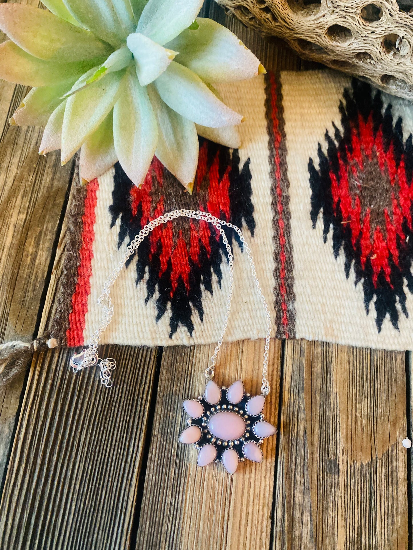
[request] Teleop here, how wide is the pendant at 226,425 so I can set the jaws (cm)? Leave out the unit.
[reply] 4.0
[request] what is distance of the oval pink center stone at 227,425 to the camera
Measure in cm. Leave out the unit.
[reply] 26.2
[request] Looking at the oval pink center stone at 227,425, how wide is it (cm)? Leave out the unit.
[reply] 1.6
